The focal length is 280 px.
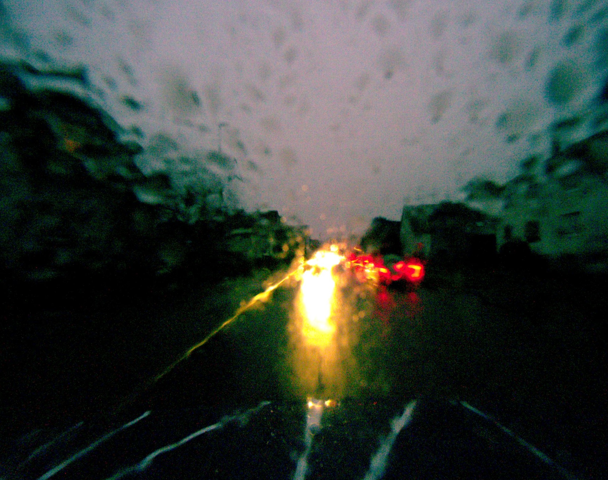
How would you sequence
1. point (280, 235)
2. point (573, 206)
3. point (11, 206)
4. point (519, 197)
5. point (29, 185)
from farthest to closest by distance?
point (280, 235), point (519, 197), point (573, 206), point (29, 185), point (11, 206)

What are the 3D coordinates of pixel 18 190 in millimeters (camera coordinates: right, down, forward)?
(-8434, -1436, 8990)

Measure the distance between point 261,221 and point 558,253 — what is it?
44049mm

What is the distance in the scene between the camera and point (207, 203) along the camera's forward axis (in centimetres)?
1355

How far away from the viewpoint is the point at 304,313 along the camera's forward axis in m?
8.07

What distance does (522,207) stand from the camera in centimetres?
2237

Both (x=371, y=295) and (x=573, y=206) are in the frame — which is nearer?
(x=371, y=295)

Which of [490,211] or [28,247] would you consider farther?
[490,211]

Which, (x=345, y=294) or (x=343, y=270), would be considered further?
(x=343, y=270)

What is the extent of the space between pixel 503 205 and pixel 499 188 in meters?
1.66

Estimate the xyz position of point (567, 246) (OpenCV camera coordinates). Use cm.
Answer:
(1664, 44, 1722)

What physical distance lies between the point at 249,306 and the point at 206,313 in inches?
56.3

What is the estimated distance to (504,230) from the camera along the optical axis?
994 inches

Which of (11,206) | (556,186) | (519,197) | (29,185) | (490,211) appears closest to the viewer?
(11,206)

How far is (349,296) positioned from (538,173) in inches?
769

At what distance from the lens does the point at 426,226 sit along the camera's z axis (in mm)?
38202

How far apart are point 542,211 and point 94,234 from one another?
88.1ft

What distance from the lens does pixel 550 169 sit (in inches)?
750

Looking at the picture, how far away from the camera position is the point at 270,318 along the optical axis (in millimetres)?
7636

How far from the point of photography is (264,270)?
26.7m

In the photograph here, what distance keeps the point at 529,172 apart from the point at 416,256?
18002 millimetres

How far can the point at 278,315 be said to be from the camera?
8072 mm

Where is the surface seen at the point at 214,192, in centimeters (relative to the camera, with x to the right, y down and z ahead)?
(-363, -187, 1192)
